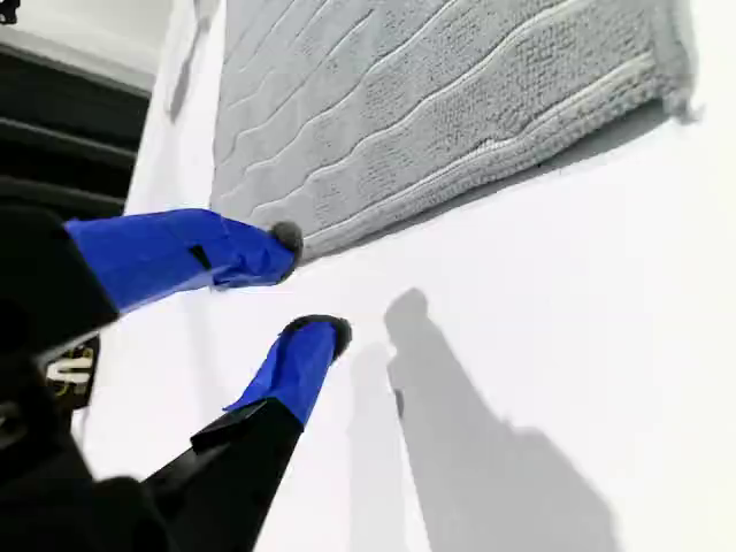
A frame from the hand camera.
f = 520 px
The z-distance from the camera to point (466, 38) is six inches.
The range from the camera to point (522, 326) is five inches.
Looking at point (116, 41) and point (489, 224), the camera sits closer to point (489, 224).
Point (489, 224) and point (469, 35) are two inches apart.
The camera's distance to point (443, 246) comes out to six inches.
